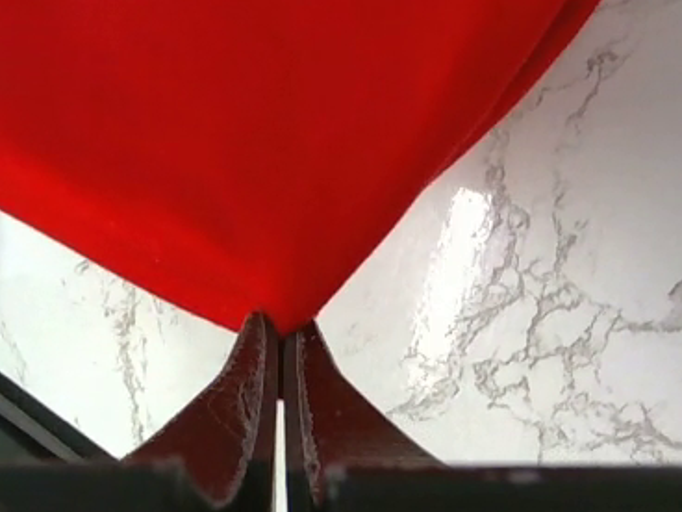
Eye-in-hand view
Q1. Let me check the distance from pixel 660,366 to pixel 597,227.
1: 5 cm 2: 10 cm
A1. 1: 5 cm

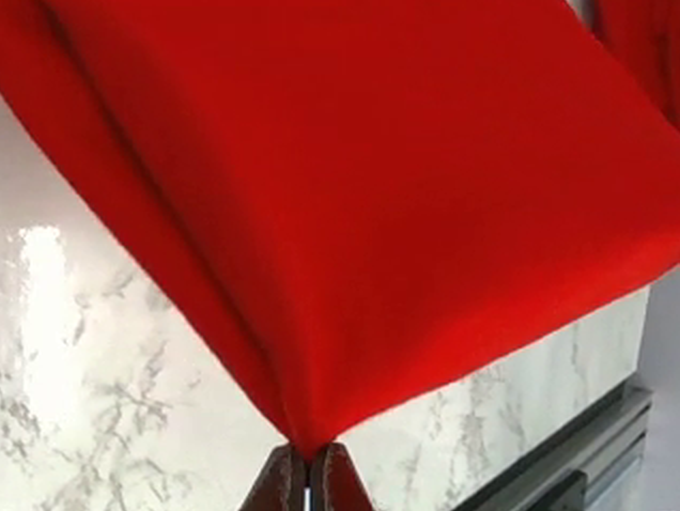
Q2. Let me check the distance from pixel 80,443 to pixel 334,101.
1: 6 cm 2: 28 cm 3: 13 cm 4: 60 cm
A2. 3: 13 cm

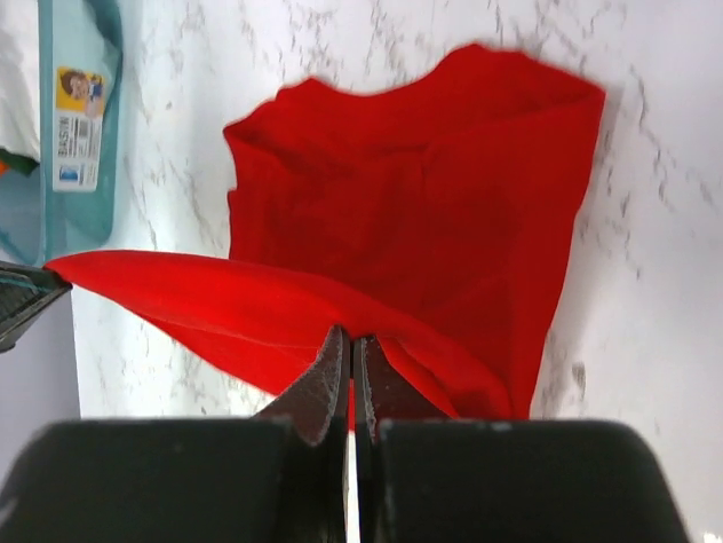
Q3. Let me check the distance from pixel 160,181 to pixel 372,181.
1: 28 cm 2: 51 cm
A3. 1: 28 cm

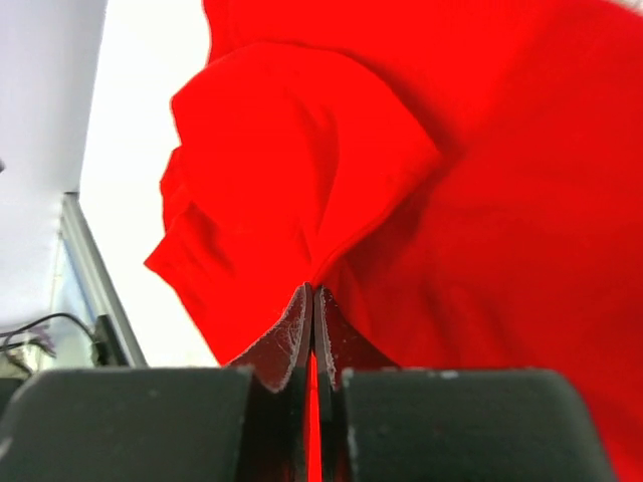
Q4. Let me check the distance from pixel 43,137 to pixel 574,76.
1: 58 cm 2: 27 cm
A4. 1: 58 cm

